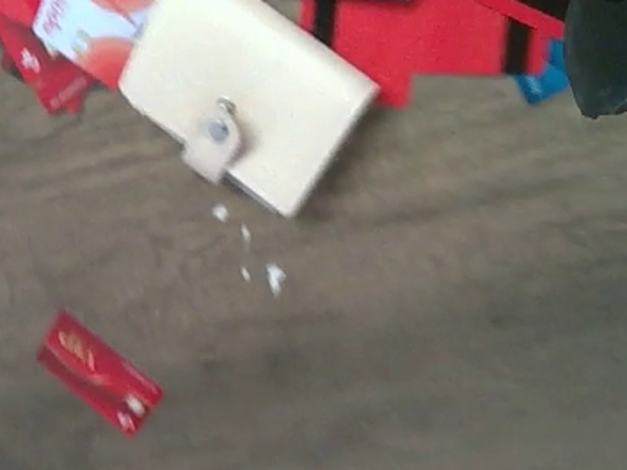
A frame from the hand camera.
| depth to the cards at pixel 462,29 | 0.29 metres |
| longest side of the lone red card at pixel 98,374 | 0.09 metres |
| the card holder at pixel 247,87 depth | 0.31 metres |
